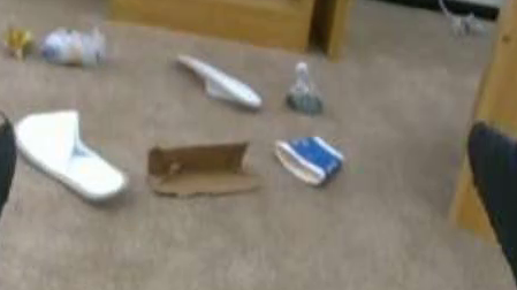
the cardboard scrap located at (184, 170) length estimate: 7.5 in.
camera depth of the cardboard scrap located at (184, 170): 40.7 in.
